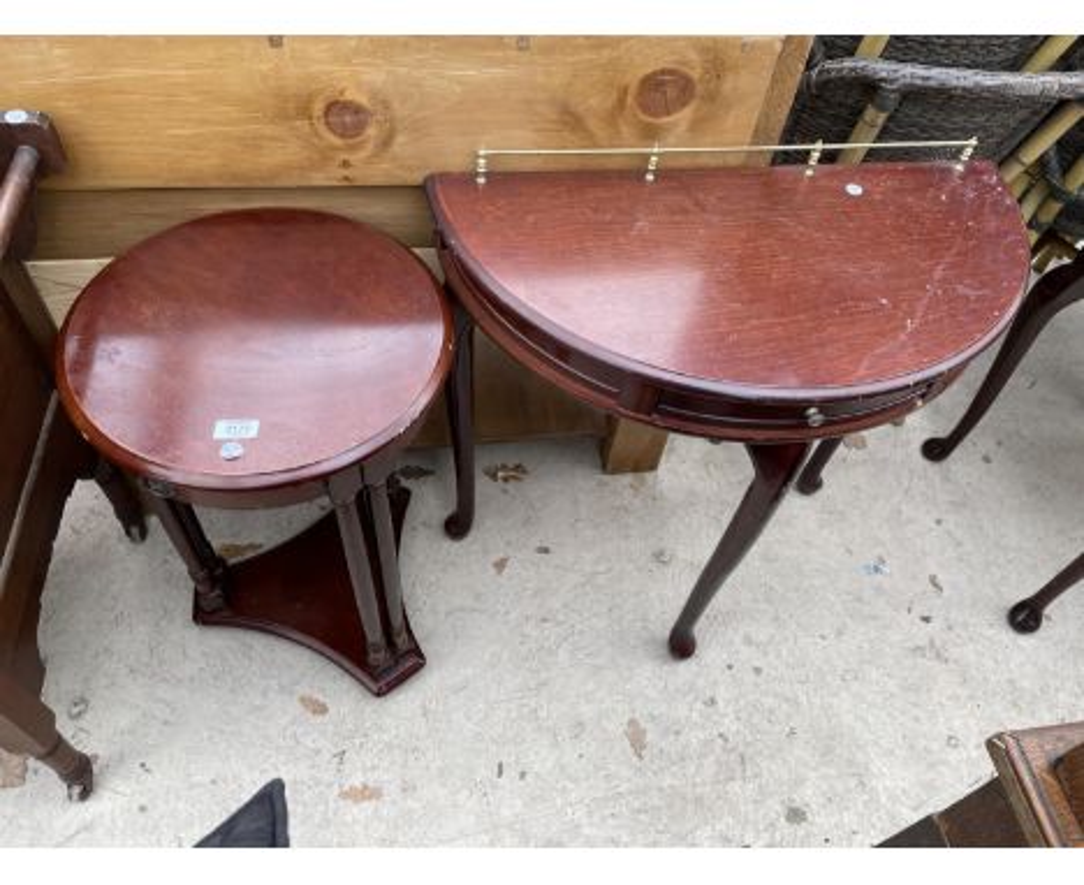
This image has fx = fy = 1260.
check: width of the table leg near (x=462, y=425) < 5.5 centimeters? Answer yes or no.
yes

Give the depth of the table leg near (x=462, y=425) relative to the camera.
approx. 212.6 centimeters

